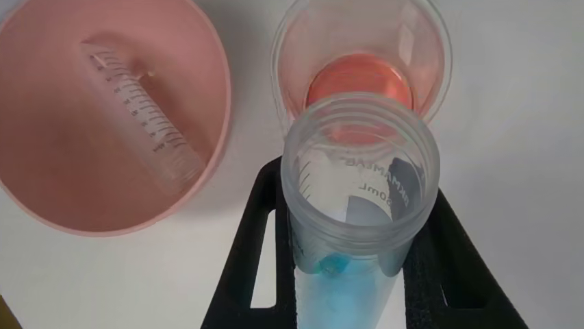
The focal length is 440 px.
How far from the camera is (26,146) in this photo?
27.4 cm

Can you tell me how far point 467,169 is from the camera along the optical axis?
11.51 inches

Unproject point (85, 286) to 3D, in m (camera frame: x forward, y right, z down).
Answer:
(0.327, -0.154, 0.091)

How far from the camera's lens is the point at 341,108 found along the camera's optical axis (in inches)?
4.25

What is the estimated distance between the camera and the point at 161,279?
31.9cm

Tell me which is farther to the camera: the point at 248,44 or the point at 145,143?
the point at 248,44

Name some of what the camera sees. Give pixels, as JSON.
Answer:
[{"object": "red liquid", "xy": [359, 84]}, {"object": "empty clear tube", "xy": [141, 116]}]

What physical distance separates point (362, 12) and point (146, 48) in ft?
0.531

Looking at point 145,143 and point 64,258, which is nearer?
point 145,143

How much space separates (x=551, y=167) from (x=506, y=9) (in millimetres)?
110

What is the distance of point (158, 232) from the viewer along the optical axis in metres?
0.322

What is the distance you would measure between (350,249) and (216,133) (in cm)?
21.6

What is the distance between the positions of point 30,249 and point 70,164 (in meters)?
0.093

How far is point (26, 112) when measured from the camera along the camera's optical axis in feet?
0.914

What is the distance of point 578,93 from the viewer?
285 millimetres

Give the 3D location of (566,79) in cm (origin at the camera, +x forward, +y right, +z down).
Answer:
(28.7, 18.1, -5.6)

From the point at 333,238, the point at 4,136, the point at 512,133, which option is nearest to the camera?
the point at 333,238

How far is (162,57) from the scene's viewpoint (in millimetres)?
308
